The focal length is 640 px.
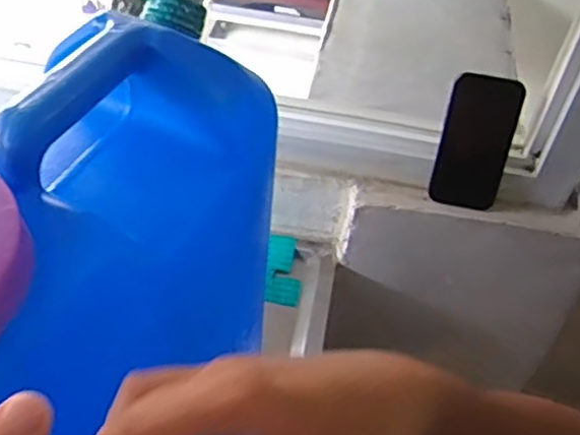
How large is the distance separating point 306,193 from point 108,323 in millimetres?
451

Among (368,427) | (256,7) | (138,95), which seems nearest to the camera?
(368,427)

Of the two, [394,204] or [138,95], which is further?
[394,204]

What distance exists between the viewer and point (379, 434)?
234 millimetres

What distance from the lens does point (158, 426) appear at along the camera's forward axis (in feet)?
0.671

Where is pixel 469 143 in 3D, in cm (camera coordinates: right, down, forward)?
(19.2, -7.9, 67.3)

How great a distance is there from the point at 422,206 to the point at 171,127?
384mm

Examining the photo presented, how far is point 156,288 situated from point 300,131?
1.328 ft

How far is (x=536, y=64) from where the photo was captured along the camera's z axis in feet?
3.272

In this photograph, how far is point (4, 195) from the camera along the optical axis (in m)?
0.283

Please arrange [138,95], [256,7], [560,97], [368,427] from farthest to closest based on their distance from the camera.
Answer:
[256,7] > [560,97] > [138,95] > [368,427]

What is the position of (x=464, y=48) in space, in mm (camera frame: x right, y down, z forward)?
(315, -305, 1133)

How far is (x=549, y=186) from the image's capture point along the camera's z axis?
69.0 cm

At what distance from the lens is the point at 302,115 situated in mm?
726

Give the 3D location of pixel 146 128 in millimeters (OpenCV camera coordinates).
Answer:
(-88, -55, 394)

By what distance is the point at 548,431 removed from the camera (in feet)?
1.119

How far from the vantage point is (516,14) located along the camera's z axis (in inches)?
45.04

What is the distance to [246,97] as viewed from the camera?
16.30 inches

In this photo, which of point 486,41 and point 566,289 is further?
point 486,41

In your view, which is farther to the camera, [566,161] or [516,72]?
[516,72]

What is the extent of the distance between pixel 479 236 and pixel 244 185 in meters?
0.367

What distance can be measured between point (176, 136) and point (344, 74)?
0.637 meters
